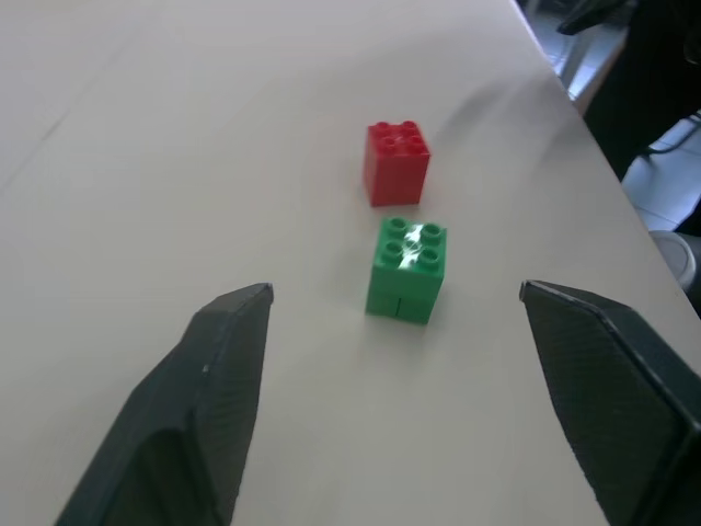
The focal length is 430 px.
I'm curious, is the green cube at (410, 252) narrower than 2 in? Yes.
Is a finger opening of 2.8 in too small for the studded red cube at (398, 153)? No.
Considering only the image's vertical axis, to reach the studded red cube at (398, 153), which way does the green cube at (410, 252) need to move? Up.
